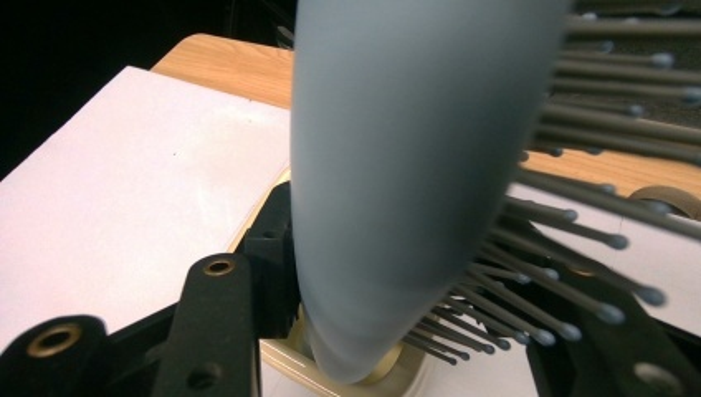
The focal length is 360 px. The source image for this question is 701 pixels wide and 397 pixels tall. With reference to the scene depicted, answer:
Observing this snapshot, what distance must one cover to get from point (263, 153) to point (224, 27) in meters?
1.240

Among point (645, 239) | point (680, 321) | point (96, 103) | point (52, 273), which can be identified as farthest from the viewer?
point (96, 103)

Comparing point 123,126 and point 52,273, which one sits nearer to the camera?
point 52,273

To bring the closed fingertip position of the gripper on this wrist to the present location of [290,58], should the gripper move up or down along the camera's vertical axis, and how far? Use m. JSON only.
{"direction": "up", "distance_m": 0.168}

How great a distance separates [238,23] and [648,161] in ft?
4.491

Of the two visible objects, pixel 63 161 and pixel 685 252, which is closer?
pixel 685 252

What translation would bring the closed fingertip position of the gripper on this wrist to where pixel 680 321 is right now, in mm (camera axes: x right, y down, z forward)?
(167, 59, 78)

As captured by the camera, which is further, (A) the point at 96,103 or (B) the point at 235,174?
(A) the point at 96,103

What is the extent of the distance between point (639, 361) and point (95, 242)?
35.0 centimetres

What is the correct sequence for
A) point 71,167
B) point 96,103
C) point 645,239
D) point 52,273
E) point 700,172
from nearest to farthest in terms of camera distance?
point 645,239 < point 700,172 < point 52,273 < point 71,167 < point 96,103

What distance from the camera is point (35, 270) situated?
29.0 cm

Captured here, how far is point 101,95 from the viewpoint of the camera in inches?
15.97

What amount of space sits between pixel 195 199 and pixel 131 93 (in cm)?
19.1

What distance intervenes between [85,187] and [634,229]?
437 millimetres

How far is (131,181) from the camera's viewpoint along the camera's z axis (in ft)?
1.064

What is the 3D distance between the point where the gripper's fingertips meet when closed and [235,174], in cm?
22.2

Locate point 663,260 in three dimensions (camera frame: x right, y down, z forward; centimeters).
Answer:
(18.3, 3.6, 20.8)

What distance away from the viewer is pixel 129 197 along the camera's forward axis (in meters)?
0.314

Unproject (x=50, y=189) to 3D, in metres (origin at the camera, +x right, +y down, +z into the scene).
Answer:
(-0.285, -0.008, 0.339)

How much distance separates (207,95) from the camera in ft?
1.223

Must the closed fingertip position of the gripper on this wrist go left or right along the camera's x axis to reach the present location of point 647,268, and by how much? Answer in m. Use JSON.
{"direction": "right", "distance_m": 0.164}

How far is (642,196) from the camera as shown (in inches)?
9.87

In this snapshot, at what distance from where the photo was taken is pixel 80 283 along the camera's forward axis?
0.275 metres

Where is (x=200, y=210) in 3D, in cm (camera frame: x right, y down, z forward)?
(-12.1, 1.0, 29.1)

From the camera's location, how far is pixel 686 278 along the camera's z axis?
0.659 ft

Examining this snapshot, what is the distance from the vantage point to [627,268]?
20.9cm

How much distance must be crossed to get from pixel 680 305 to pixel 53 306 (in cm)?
41.0
